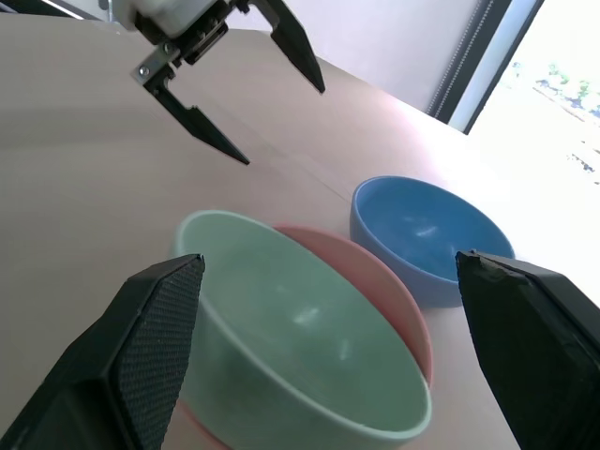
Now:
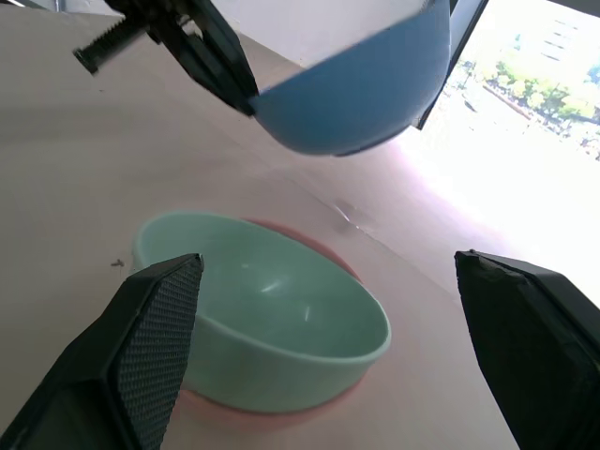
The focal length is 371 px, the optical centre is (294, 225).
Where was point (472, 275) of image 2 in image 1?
on the gripper
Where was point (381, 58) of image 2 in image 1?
moved
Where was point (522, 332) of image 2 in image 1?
on the gripper
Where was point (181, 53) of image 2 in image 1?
moved
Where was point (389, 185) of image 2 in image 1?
hidden
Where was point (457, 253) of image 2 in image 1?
on the gripper
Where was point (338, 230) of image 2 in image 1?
hidden
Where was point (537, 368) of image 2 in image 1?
on the gripper
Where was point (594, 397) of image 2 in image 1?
on the gripper
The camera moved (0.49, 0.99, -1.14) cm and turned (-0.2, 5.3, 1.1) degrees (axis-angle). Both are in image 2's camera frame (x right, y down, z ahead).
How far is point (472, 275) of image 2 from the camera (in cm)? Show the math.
Match in image 1: it moves with the camera, so can't triangulate
Depth: about 8.9 cm
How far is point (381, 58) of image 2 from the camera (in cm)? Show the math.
Match in image 1: it moved, so can't triangulate
Depth: about 18.7 cm
